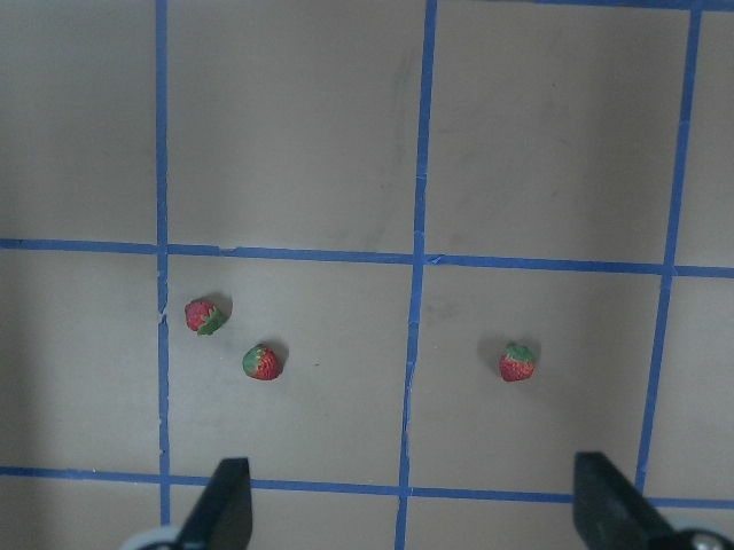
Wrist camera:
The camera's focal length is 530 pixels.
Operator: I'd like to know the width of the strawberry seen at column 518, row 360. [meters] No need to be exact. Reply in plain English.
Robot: The strawberry seen at column 518, row 360 has a width of 0.03 m.
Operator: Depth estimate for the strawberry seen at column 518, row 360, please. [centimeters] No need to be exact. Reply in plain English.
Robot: From the lens, the strawberry seen at column 518, row 360 is about 49 cm away.
